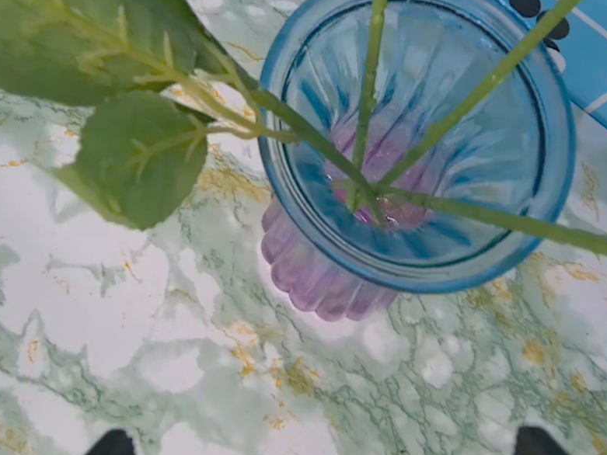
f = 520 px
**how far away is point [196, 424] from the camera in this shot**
34.7 cm.

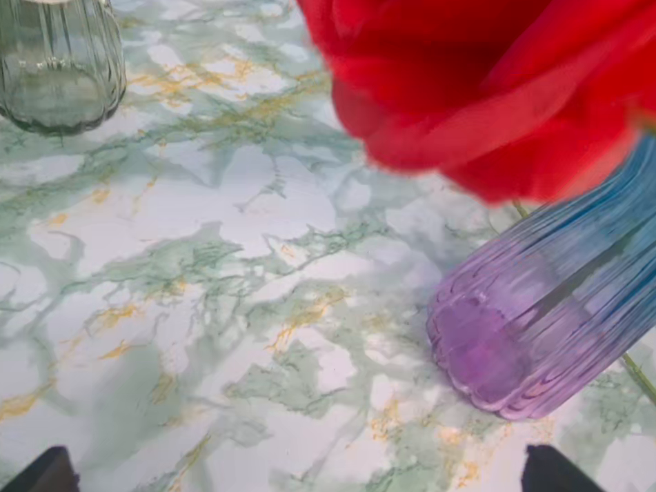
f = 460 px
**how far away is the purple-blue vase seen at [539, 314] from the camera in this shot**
28.3 cm.

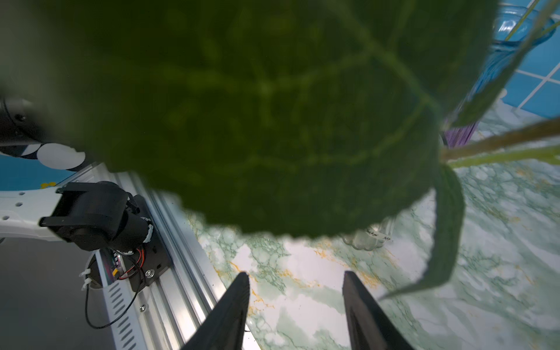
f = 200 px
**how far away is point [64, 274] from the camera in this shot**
38.9 cm.

